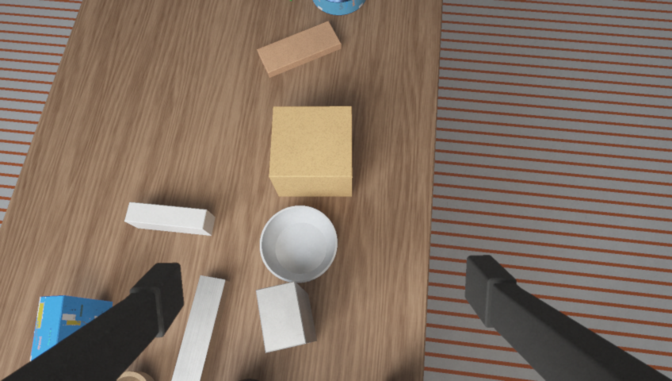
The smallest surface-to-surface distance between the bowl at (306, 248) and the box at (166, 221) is 0.069 metres.
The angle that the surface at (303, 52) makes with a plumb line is 89°.
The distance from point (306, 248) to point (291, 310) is 0.153 metres.
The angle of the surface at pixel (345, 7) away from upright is 0°.
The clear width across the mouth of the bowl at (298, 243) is 0.086 metres.
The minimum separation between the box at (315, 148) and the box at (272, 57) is 0.089 metres.
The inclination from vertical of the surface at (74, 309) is 0°.
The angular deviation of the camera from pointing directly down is 18°.
